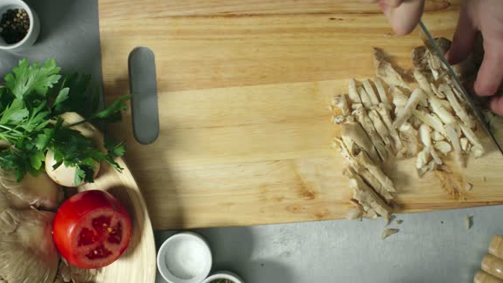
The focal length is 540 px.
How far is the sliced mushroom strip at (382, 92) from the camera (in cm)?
57.8
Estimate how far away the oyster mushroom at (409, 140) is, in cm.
56.7
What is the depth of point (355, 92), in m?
0.572
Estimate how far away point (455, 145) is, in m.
0.565
